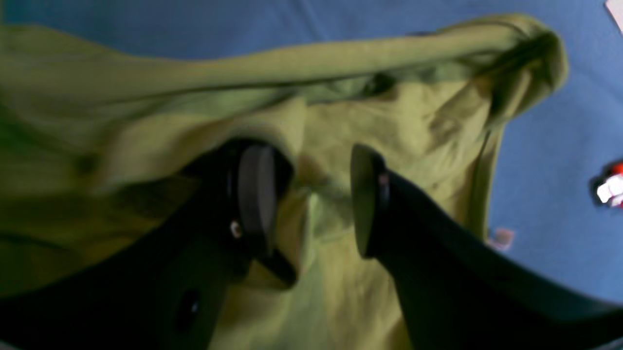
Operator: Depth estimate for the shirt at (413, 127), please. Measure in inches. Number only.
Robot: 5.6
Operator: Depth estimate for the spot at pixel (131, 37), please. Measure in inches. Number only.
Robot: 6.3
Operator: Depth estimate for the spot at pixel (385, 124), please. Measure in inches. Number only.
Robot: 5.4
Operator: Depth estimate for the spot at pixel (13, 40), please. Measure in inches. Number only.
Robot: 5.7
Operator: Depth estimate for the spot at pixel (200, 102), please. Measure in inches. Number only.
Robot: 5.4
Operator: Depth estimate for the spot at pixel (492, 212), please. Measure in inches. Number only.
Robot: 6.5
